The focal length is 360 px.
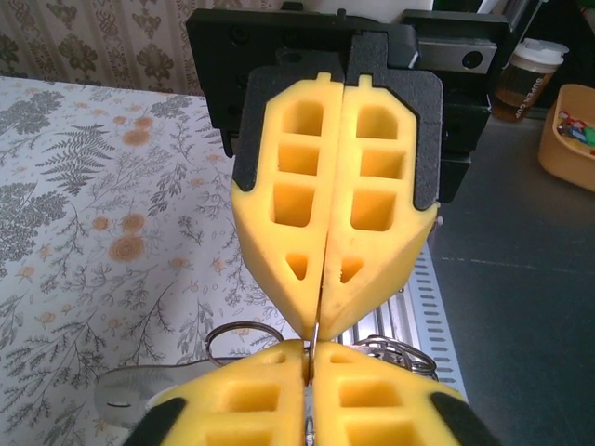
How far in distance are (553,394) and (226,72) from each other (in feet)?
1.505

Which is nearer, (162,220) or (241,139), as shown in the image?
(241,139)

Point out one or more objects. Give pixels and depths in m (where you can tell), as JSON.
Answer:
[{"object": "grey key blade", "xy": [125, 397], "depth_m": 0.337}, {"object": "orange bin", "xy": [569, 140]}, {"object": "paper cup", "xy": [527, 66], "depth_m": 0.639}, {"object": "keyring", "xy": [316, 336]}]

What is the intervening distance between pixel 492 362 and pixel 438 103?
39.8 cm

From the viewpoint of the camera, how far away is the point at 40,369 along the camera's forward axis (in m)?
0.343

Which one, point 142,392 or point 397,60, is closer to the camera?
point 397,60

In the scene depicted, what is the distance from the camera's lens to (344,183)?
89mm

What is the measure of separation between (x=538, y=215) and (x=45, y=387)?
670 mm

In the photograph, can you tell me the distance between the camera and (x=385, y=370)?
0.073 meters

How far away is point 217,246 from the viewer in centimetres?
45.6

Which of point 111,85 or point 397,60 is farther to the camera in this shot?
point 111,85

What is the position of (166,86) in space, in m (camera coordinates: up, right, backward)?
(0.274, -0.268, -0.721)

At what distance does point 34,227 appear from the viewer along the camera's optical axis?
0.444 metres

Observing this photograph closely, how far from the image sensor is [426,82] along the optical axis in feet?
0.317

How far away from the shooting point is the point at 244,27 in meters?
0.109

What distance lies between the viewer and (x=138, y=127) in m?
0.587

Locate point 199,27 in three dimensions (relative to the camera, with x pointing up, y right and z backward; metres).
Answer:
(0.060, -0.031, -0.110)

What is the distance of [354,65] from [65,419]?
0.383m
